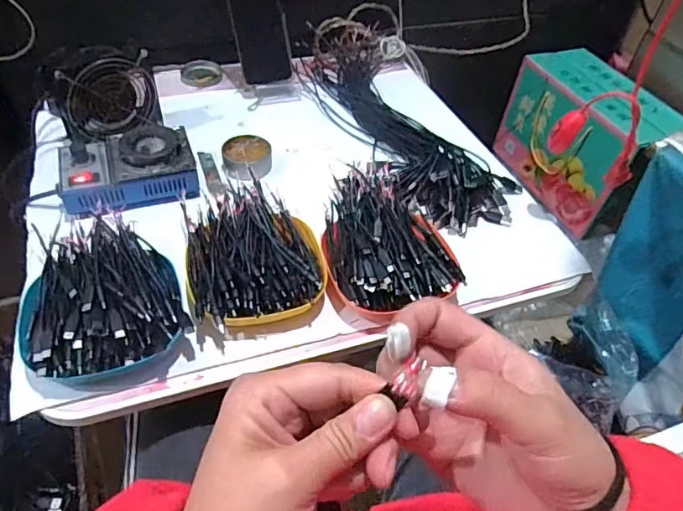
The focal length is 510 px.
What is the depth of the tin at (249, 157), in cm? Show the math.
Edge pixels: (222, 157), (271, 157)
Real span ≈ 6.6 cm
Span in the image = 271 - 222 = 49 px
Distance from the camera = focal length * real span / span in the image = 510 * 6.6 / 49 = 68.7 cm
